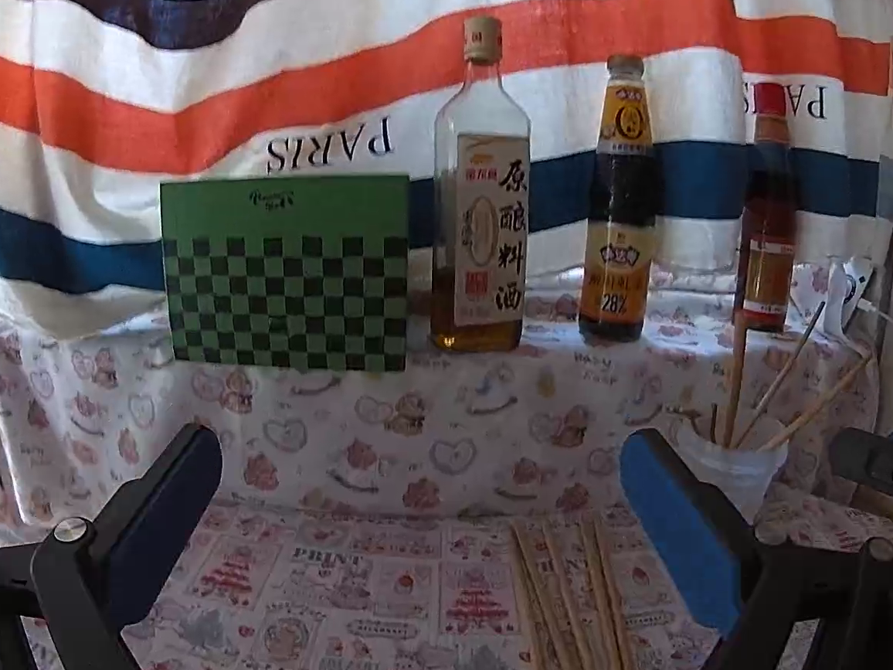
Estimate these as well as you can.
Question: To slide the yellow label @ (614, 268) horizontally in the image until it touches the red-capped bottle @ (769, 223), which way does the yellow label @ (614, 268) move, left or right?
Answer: right

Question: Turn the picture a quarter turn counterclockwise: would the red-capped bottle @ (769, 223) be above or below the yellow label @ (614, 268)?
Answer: above

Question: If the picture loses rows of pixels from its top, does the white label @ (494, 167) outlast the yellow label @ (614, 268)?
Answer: no

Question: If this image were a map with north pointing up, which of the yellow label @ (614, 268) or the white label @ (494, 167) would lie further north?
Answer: the white label

